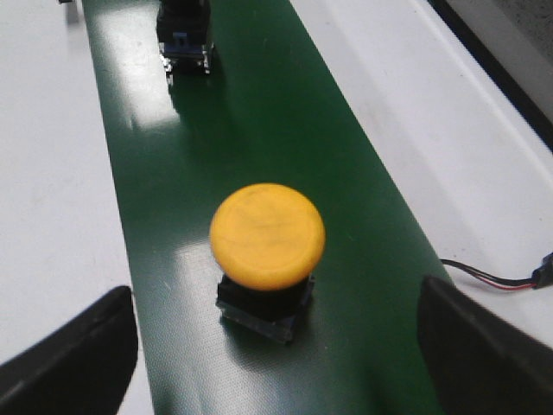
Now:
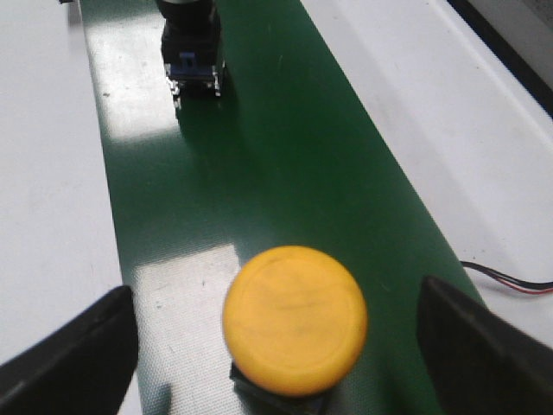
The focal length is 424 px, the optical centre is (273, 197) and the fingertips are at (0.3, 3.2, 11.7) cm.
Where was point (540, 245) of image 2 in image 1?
[516, 244]
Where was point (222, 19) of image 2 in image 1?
[211, 3]
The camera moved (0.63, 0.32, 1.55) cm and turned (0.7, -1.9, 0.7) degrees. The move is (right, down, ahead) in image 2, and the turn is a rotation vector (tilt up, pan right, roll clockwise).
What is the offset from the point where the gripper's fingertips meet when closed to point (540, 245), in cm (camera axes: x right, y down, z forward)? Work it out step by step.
Same point in image 1: (516, 244)
Lens distortion: small
With the camera's turn undone = (516, 244) rotated by (-0.7, 1.9, -0.7) degrees = (536, 247)
Parallax in x = 536 - 540 = -4 px, too small to triangulate
Depth by eye ~ 27.9 cm
Right of the camera ~ 17.3 cm
Down from the camera ~ 3.1 cm
Offset = (right, down, depth) - fingertips = (17.3, 3.1, 27.9) - (0.3, 3.2, 11.7) = (17.0, -0.1, 16.2) cm
Is that point where the fingertips would close? no
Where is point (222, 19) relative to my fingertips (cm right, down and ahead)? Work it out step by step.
Same point in image 1: (211, 3)
Lens distortion: small
With the camera's turn undone = (211, 3) rotated by (-0.7, 1.9, -0.7) degrees = (223, 11)
Parallax in y = 11 - 19 = -8 px, too small to triangulate
Depth by eye ~ 28.5 cm
Right of the camera = (x - centre x) * depth / focal length = (222 - 273) * 28.5 / 424 = -3.4 cm
Down from the camera = (y - centre y) * depth / focal length = (19 - 197) * 28.5 / 424 = -12.0 cm
Offset = (right, down, depth) - fingertips = (-3.4, -12.0, 28.5) - (0.3, 3.2, 11.7) = (-3.7, -15.2, 16.8) cm
Is that point where the fingertips would close? no
